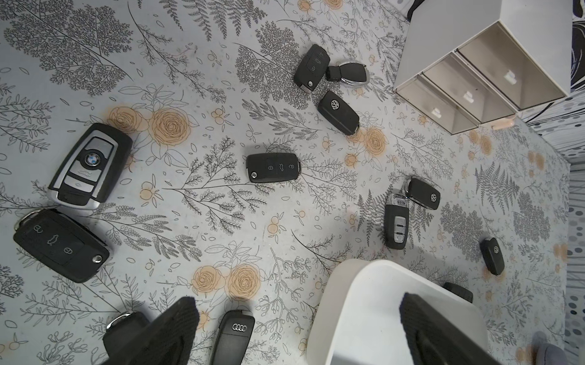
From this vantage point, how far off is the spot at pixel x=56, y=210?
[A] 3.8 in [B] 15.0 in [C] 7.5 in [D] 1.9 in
C
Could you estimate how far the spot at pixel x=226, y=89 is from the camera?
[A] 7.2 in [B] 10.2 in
B
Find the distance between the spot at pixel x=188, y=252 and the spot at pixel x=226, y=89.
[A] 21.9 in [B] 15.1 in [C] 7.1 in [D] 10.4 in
C
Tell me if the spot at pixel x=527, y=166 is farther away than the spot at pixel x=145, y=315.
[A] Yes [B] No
A
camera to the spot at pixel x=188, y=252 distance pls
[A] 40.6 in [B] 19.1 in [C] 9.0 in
C
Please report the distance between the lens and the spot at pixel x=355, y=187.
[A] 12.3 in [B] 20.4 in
A
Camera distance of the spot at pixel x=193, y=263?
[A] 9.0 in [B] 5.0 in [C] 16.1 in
A
